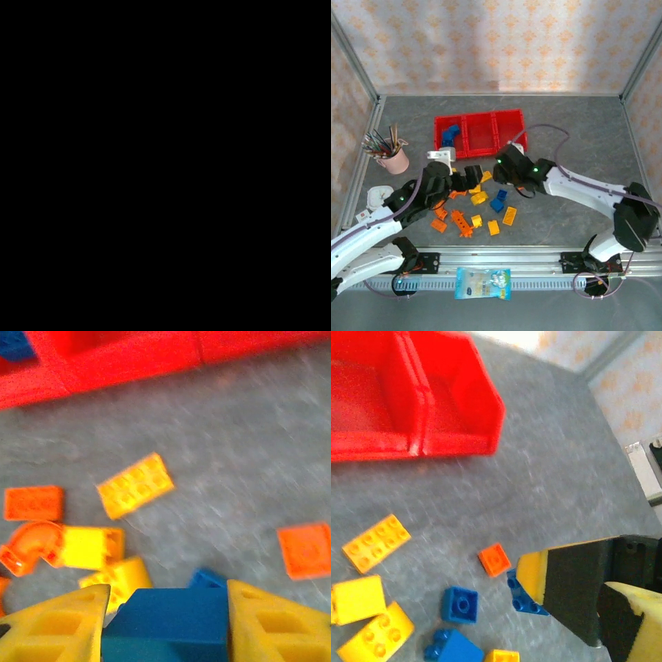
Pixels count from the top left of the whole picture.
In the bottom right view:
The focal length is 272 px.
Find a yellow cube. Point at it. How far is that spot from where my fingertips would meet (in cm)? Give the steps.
Where the fingertips would meet: at (462, 597), depth ≈ 9.4 cm
Yellow cube: at (358, 600), depth ≈ 22.5 cm
Forward = object depth − fingertip depth = 22.5 − 9.4 = 13.1 cm
Right of the fingertips ≈ -8.5 cm
Down from the fingertips ≈ 5.1 cm
Distance = √(forward² + right² + down²) = √(13.1² + (-8.5)² + 5.1²) = 16.4 cm
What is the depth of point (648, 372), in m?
0.668
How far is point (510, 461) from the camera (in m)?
0.445
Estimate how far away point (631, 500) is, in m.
0.583
